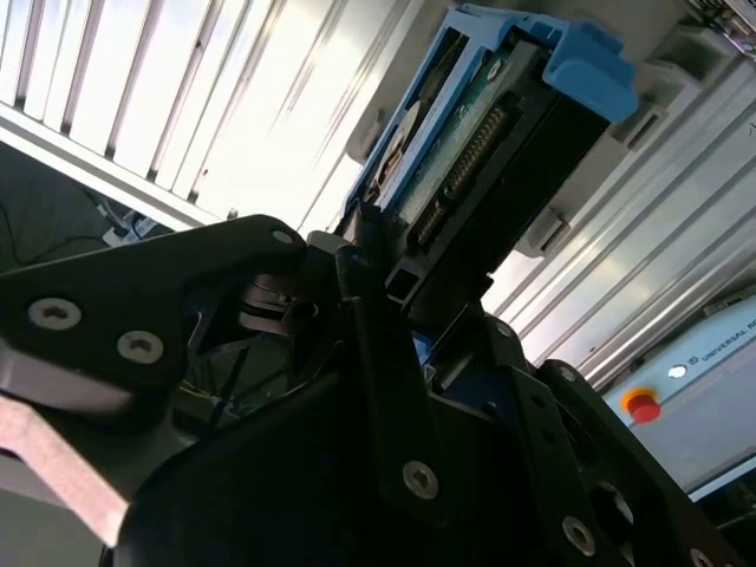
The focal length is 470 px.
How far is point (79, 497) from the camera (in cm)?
6.2
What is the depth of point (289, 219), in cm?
44.7
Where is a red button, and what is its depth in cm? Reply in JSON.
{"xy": [644, 410], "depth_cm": 47.2}
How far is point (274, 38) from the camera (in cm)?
36.6
